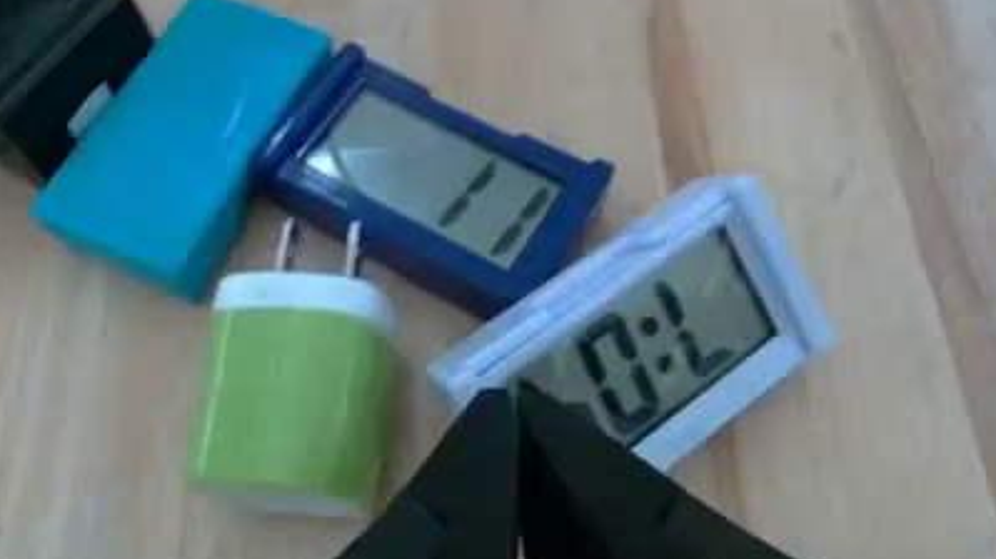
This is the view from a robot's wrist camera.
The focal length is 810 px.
Operator: A robot computes the horizontal offset from the dark blue clock seen at (x=428, y=193) to the teal block seen at (x=180, y=143) in image pixels, with x increasing rightward. Is that offset positive or negative?
Robot: negative
Operator: If something struck the black charger seen at (x=16, y=43) on its left as seen in the photo, would the black charger seen at (x=16, y=43) move toward the edge or the middle of the frame?
Robot: the middle
Operator: Which side of the green charger seen at (x=293, y=393) is the inner side, facing the black charger seen at (x=16, y=43), in the image, left or right?
Robot: left
Operator: Which half of the photo should I crop off to remove the green charger seen at (x=293, y=393), right or left?
Robot: left
Operator: If the white clock seen at (x=652, y=340) stays put and the dark blue clock seen at (x=428, y=193) is nudged so they touch, which way is the dark blue clock seen at (x=428, y=193) nudged, left or right, as the camera sees it?
Robot: right
Operator: To centre the teal block seen at (x=180, y=143) by extending the frame, which side should I extend, right or left?
Robot: left
